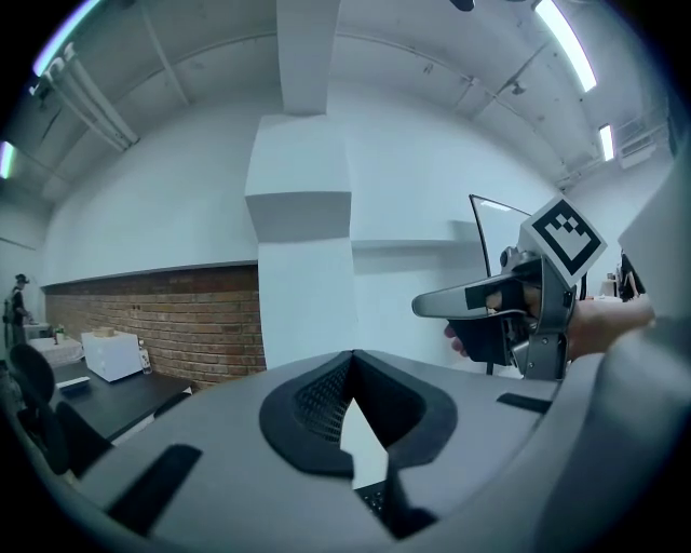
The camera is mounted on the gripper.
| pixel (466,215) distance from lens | 87.7 centimeters |
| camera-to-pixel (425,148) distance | 91.9 centimeters |
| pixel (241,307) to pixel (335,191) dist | 75.1 centimeters |
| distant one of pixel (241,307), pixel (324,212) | pixel (241,307) |
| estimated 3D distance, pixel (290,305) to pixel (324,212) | 40.1 centimeters |
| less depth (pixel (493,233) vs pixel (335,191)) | pixel (335,191) |
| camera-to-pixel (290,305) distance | 64.1 centimeters |
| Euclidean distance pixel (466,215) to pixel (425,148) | 55.9 centimeters |
